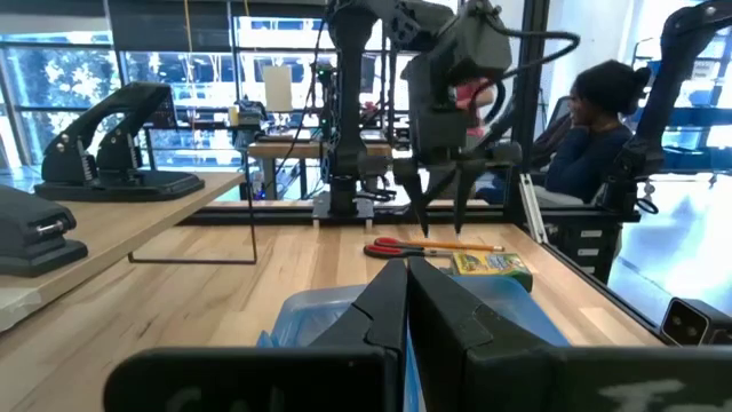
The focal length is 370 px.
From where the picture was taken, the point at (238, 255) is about 624 millimetres away.
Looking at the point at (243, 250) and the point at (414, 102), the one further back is the point at (243, 250).
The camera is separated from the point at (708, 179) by 3800 millimetres.
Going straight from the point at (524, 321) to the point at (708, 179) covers 4770 millimetres.
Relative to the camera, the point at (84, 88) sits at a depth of 3419 millimetres.
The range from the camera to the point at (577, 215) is 792 millimetres.
